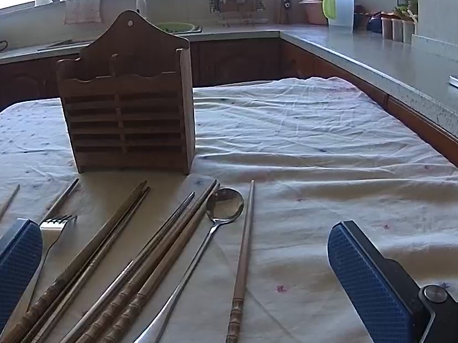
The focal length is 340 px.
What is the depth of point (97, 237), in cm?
27.6
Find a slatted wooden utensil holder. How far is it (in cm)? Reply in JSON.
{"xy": [126, 91], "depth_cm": 36.0}
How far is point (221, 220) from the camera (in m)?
0.29
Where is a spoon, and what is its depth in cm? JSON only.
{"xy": [224, 206], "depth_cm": 31.3}
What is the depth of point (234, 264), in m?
0.24
